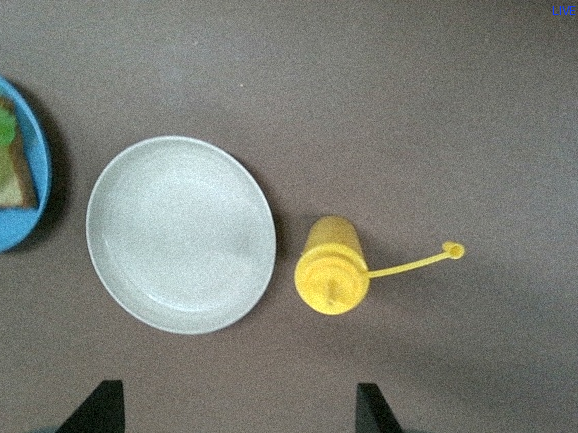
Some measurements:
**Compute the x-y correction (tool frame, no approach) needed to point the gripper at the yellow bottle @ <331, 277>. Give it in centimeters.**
4.9 centimetres to the right, 3.2 centimetres up.

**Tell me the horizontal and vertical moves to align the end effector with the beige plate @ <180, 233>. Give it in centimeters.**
7.9 centimetres to the left, 4.6 centimetres up.

